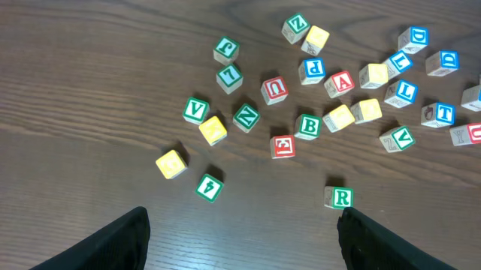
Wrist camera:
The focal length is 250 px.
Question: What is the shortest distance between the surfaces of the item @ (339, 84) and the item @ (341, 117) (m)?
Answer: 0.02 m

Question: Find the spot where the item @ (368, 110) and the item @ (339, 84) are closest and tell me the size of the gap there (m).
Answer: 0.02 m

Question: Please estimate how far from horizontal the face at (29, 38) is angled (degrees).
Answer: 0°

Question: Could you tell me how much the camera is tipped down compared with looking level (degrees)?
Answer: 80°

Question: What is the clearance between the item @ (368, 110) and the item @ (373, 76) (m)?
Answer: 0.03 m

